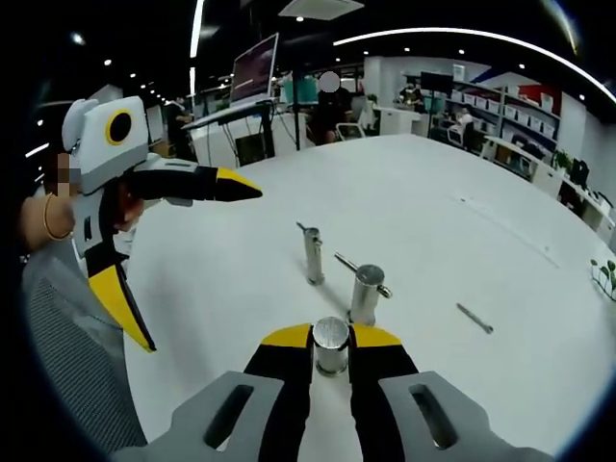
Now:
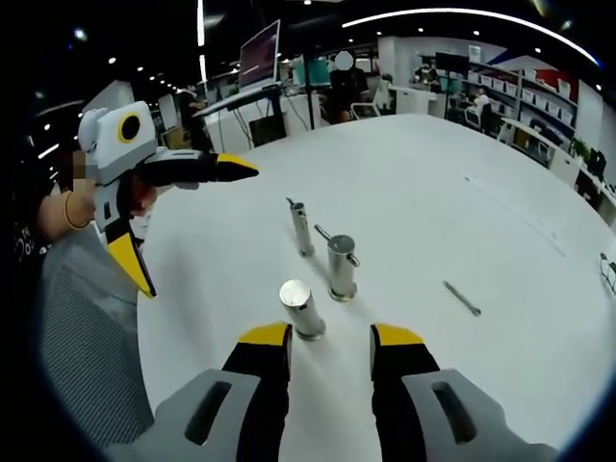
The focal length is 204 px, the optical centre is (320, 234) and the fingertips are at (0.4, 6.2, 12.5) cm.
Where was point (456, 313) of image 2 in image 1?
[469, 333]
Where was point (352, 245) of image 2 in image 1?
[382, 276]
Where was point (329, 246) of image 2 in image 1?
[358, 278]
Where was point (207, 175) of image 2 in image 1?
[203, 192]
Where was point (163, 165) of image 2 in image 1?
[154, 175]
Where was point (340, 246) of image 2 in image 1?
[369, 278]
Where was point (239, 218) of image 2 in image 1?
[237, 240]
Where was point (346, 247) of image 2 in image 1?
[375, 278]
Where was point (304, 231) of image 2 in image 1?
[316, 258]
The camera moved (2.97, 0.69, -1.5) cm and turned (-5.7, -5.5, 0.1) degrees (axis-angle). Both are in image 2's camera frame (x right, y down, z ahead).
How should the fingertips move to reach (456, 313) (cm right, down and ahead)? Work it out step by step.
Same point in image 1: (469, 333)
Lens distortion: too large to triangulate
Estimated depth ≈ 14.8 cm
Right of the camera ≈ 12.6 cm
Down from the camera ≈ 7.3 cm
From the fingertips = (right, down, depth) - fingertips = (12.6, 7.3, 14.8) - (0.4, 6.2, 12.5) = (12.2, 1.1, 2.3) cm
Between the fingers? no
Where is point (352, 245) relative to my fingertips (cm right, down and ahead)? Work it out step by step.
Same point in image 1: (382, 276)
Lens distortion: small
With the camera's turn undone = (382, 276) rotated by (5.7, 5.5, -0.1) degrees = (403, 256)
Shift in x = 403 - 352 = 51 px
Pixels from centre = 403 - 320 = 83 px
Depth = (focal length * move right - pixels from centre * move ahead) / shift = (204 * 2.97 - 83 * (-1.5)) / 51 = (605.88 - (-124.5)) / 51 = 730.38 / 51 = 14.3 cm
Right of the camera = (x - centre x) * depth / focal length = (352 - 320) * 14.3 / 204 = 2.2 cm
Down from the camera = (y - centre y) * depth / focal length = (245 - 234) * 14.3 / 204 = 0.8 cm
From the fingertips = (right, down, depth) - fingertips = (2.2, 0.8, 14.3) - (0.4, 6.2, 12.5) = (1.8, -5.4, 1.8) cm
Between the fingers? no
